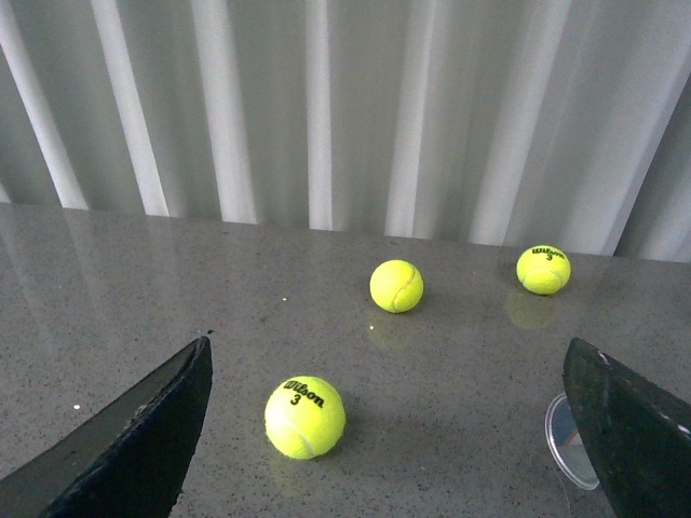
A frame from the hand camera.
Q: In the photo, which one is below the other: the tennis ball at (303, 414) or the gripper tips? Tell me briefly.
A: In the photo, the tennis ball at (303, 414) is below the gripper tips.
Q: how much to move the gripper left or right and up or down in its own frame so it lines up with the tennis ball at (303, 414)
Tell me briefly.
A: Move 1.6 inches left and 8.2 inches down.
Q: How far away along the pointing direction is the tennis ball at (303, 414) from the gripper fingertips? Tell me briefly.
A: Looks like 6.4 inches.
